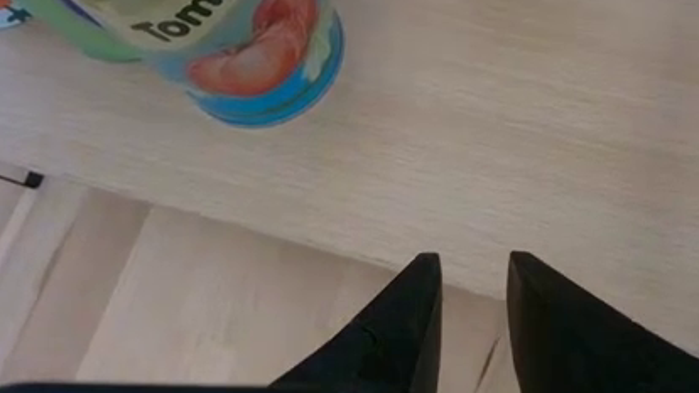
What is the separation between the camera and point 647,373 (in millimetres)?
57

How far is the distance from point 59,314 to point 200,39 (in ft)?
0.949

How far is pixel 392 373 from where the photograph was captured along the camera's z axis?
61 mm

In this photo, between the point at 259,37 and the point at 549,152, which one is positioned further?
the point at 549,152

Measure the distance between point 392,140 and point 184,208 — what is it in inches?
3.27

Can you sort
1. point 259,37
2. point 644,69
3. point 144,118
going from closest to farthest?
point 259,37 → point 644,69 → point 144,118

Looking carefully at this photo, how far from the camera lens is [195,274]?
0.366 m

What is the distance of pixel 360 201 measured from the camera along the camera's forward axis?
203mm

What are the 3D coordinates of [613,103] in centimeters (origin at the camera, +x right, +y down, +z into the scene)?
(9.8, -3.4, 19.1)

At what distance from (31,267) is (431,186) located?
1.016 feet

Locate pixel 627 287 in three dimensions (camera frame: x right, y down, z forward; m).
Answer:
(0.094, 0.031, 0.176)

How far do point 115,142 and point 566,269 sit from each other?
0.592ft

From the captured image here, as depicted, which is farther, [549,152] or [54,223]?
[54,223]

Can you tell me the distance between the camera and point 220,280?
361mm

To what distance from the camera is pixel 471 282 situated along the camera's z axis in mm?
188

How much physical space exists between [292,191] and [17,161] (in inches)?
4.61

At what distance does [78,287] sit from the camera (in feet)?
1.245

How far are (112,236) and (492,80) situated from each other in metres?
0.286

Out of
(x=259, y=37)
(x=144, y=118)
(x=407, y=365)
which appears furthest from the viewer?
(x=144, y=118)

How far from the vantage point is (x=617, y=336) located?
6.7 cm

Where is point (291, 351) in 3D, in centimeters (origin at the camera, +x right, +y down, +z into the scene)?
(-3.4, 9.4, 34.1)

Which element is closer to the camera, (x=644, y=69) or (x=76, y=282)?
(x=644, y=69)

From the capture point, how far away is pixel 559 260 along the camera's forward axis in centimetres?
18.3
